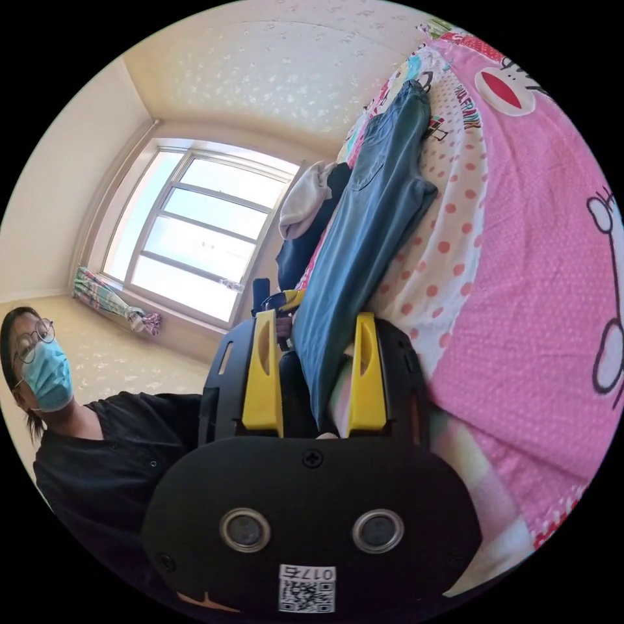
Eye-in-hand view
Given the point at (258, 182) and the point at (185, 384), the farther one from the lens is the point at (258, 182).
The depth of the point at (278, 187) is 5.6 feet.
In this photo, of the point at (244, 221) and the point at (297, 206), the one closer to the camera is the point at (297, 206).
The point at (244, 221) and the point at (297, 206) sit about 4.9 feet from each other.
